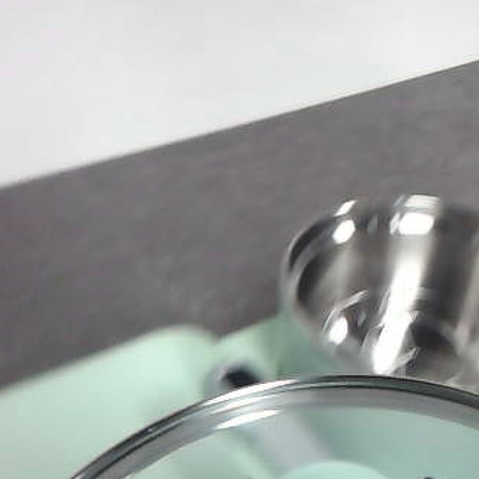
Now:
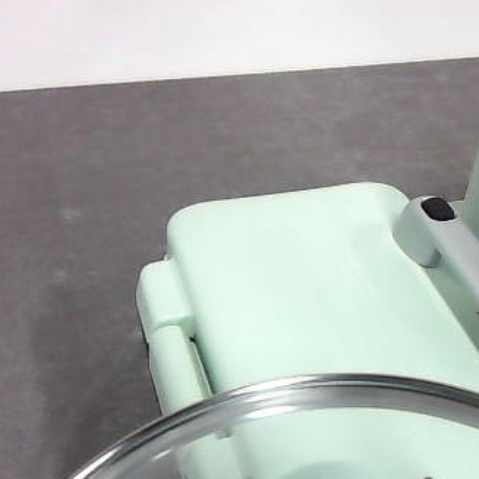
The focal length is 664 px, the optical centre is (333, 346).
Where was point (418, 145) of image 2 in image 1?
[231, 235]
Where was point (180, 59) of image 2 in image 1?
out of view
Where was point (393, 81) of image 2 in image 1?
[192, 160]
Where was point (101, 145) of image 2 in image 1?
out of view
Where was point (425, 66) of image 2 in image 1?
[225, 135]
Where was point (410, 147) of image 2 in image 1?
[223, 239]
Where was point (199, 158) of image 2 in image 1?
out of view
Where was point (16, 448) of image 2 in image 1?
out of view
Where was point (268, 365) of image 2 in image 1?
out of view
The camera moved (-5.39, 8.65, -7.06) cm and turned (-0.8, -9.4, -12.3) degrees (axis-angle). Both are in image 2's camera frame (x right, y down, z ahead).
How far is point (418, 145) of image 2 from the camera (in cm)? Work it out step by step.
Same point in image 1: (231, 235)
Lens distortion: small
Without the rotation = (231, 235) rotated by (0.8, 9.4, 12.3) degrees = (367, 219)
Disparity in y = 219 − 145 = 74 px
Pixels from centre = 219 − 346 = -127 px
Depth = (focal length × move down − pixels from centre × move ahead) / disparity = (664 × 8.65 − (-127) × (-7.06)) / 74 = (5743.6 − 896.62) / 74 = 4846.98 / 74 = 65.5 cm
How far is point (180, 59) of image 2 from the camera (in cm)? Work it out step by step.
Same point in image 1: out of view, so can't triangulate
Estimated depth ≈ 67.7 cm
